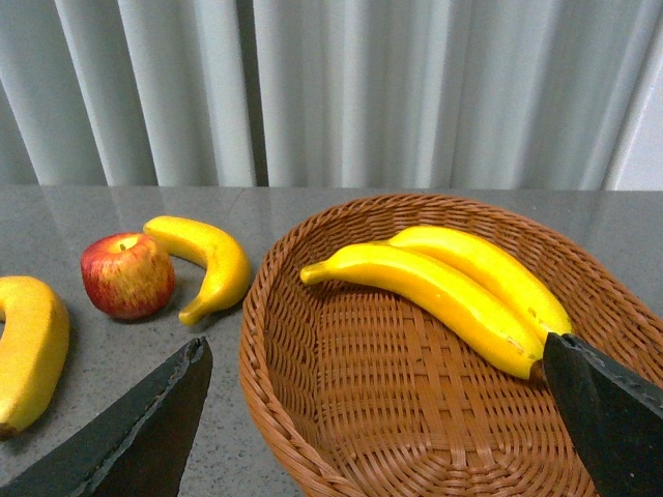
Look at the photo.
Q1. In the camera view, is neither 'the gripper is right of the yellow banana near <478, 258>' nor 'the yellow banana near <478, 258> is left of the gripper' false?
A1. No.

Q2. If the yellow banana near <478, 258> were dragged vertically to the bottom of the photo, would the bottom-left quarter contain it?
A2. No.

